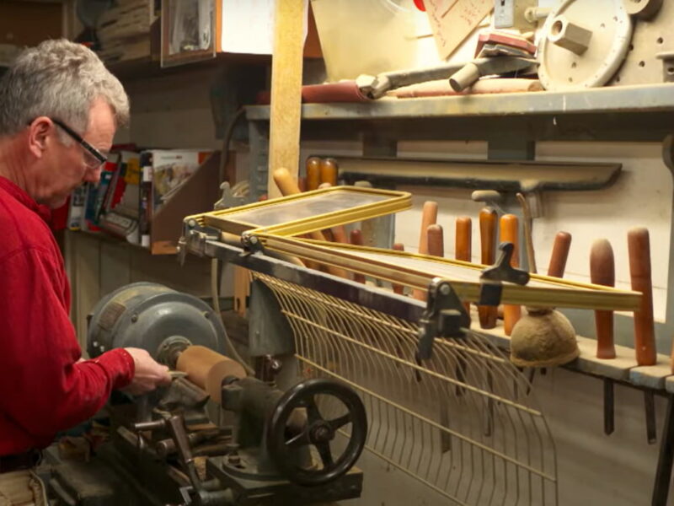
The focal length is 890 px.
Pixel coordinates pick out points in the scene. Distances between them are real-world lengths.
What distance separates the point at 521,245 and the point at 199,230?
792 millimetres

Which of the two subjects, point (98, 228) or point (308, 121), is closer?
point (308, 121)

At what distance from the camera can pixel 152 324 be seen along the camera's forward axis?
8.32 ft

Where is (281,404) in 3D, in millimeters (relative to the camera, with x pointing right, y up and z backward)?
(-107, -293, -1733)

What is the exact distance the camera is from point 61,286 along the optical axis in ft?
6.14

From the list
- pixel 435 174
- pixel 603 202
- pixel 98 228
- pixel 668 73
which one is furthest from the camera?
pixel 98 228

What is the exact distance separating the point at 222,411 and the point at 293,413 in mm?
1268

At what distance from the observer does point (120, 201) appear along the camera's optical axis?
3873 millimetres

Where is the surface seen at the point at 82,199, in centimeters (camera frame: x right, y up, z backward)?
(-124, 26, -435)

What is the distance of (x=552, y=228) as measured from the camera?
85.4 inches

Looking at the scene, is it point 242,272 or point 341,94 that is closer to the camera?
point 341,94

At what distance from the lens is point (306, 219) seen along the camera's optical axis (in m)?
2.01

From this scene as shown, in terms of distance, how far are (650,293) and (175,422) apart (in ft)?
3.64

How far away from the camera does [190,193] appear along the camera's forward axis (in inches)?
137

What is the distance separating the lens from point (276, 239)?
190 centimetres

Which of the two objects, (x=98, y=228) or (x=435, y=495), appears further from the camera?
(x=98, y=228)

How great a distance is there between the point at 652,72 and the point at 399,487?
5.03 ft

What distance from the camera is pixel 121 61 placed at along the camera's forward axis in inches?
148

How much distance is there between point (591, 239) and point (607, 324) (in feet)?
1.29

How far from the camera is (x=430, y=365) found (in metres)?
2.23

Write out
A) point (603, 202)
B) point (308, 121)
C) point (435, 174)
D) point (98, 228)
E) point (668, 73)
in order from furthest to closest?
point (98, 228)
point (308, 121)
point (435, 174)
point (603, 202)
point (668, 73)

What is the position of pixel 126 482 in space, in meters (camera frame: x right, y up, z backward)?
(-0.57, -0.63, -2.44)

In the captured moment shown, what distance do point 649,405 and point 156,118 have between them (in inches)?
132
